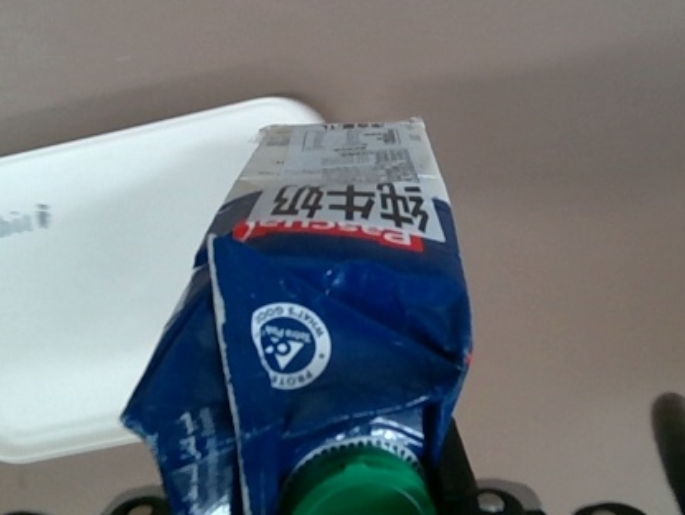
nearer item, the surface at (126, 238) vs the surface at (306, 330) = the surface at (306, 330)
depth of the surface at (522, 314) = 44.1 cm
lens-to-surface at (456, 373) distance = 12.7 cm
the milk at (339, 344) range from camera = 12.8 cm
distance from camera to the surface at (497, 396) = 46.8 cm
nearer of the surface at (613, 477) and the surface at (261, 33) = the surface at (261, 33)
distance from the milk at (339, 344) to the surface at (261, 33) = 28.6 cm
